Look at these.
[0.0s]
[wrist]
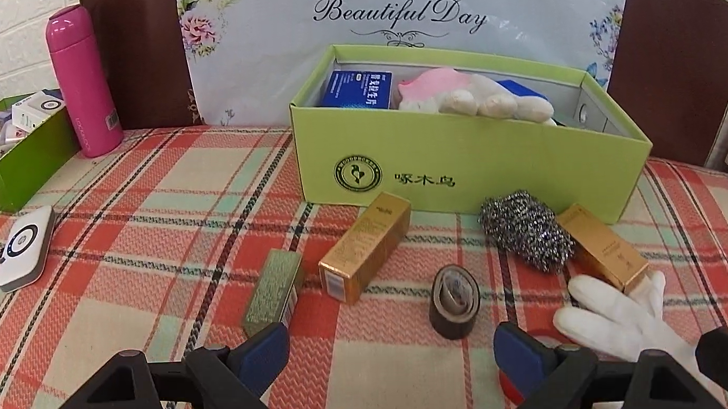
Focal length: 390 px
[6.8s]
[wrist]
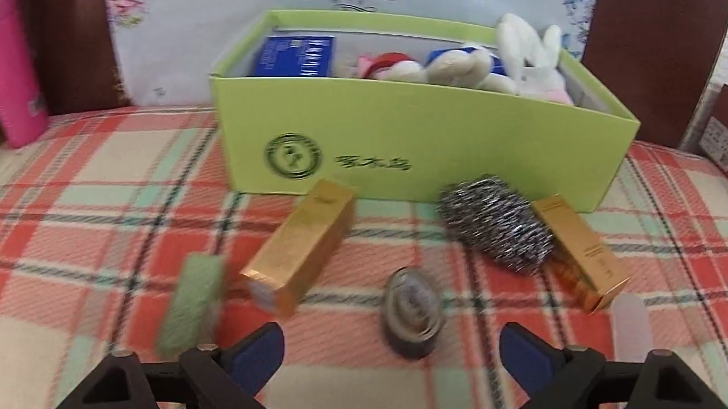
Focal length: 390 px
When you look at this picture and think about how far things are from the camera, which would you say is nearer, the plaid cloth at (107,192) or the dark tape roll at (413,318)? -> The dark tape roll
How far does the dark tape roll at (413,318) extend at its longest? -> 5 centimeters
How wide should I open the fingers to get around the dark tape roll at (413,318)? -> 3 centimeters
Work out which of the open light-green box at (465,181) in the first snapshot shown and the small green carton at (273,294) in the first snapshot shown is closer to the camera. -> The small green carton
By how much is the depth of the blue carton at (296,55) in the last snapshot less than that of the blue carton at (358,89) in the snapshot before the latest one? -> 6 centimeters
